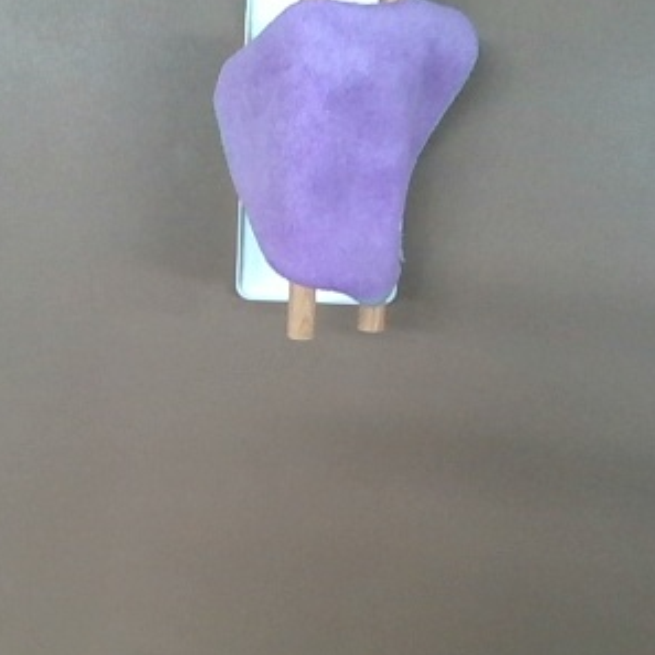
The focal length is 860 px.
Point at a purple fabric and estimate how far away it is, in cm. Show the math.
Position in the image: (331, 98)
Endpoints: (276, 270), (369, 6)
Size in the image = √((369 − 276)² + (270 − 6)²) = 280 px
Real size ≈ 13.3 cm
Depth = focal length × real size ÷ size in the image = 860 × 13.3 ÷ 280 = 40.9 cm
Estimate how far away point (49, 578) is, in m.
0.64
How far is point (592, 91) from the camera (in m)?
0.53
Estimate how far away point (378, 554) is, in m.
0.62
